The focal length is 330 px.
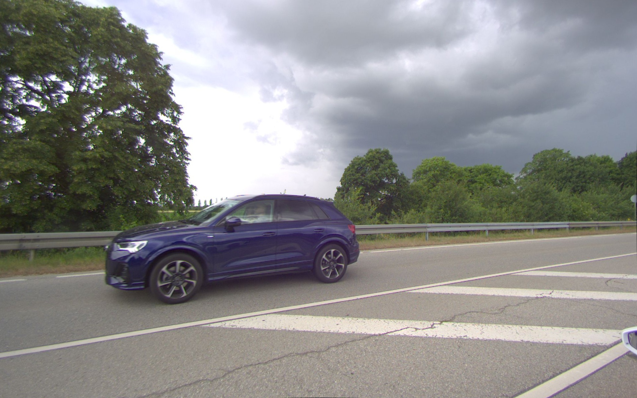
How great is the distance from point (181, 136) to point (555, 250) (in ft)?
49.7

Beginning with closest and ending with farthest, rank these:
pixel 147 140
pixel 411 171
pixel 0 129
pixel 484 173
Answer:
1. pixel 0 129
2. pixel 147 140
3. pixel 411 171
4. pixel 484 173

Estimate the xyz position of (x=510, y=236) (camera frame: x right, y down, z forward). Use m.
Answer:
(8.74, 1.54, 15.04)

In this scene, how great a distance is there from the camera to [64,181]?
36.5ft

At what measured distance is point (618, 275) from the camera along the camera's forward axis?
706 centimetres

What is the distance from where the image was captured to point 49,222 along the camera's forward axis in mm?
10052

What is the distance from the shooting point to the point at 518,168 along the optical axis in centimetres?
7155

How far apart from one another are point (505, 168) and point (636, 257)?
52003 mm

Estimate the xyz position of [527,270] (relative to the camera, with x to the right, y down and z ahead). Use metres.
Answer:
(4.64, 1.48, 7.34)

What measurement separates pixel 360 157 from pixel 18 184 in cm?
3429

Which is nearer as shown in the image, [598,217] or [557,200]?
[557,200]

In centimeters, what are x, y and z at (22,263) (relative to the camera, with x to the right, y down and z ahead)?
(-590, 118, 645)

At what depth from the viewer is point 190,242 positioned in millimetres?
4956

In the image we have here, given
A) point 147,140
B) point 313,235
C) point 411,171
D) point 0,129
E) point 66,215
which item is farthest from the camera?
point 411,171

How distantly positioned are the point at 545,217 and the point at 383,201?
876 inches

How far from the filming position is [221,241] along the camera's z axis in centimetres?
497

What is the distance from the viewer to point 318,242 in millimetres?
5957

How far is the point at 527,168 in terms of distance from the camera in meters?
69.1

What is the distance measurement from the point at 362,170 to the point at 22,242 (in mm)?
35714

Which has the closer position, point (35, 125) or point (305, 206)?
point (305, 206)

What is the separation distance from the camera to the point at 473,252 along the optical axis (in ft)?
32.1

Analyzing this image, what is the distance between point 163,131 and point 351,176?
92.1ft

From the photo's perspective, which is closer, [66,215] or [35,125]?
[35,125]
